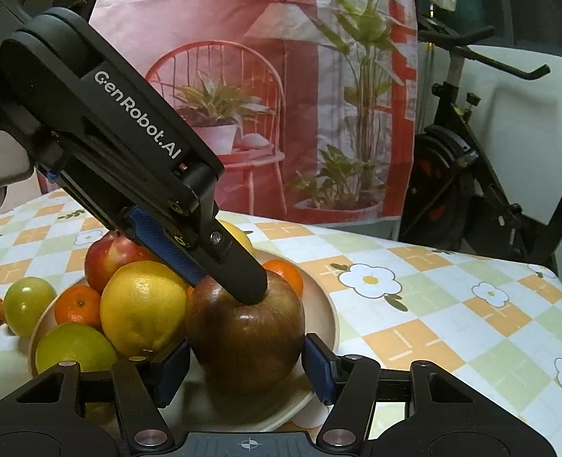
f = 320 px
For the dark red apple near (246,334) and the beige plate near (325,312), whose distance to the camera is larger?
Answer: The beige plate.
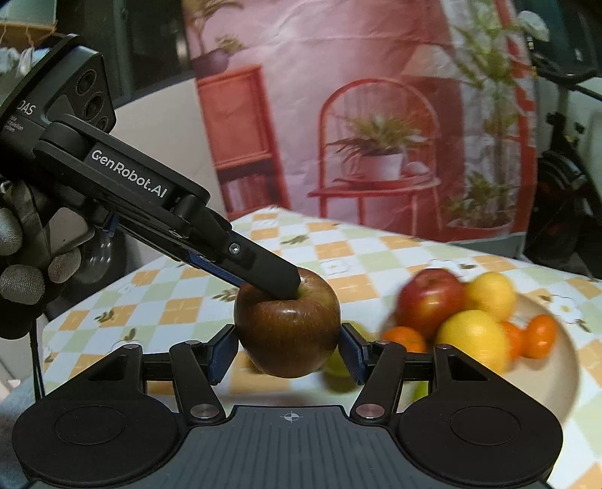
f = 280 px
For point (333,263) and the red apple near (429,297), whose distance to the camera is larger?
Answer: Point (333,263).
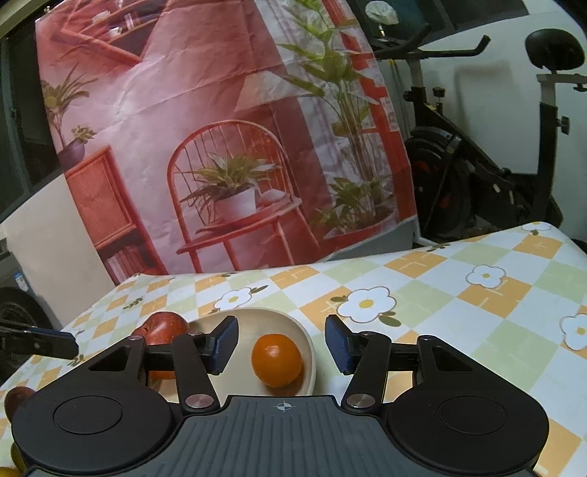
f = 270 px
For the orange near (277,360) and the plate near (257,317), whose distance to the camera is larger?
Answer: The plate.
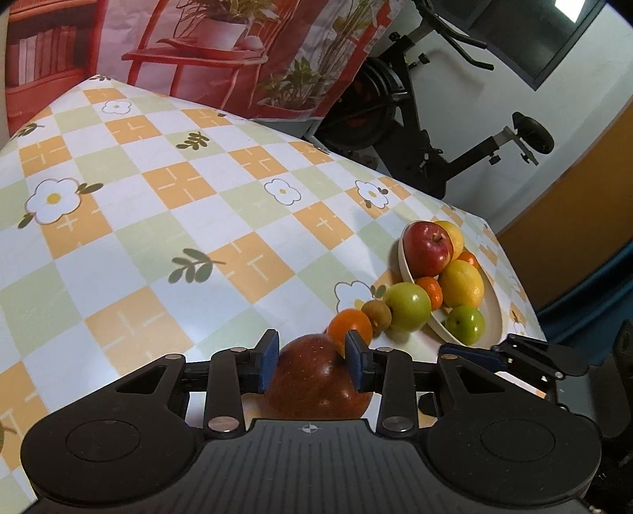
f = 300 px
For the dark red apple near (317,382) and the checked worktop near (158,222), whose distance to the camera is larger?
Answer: The checked worktop.
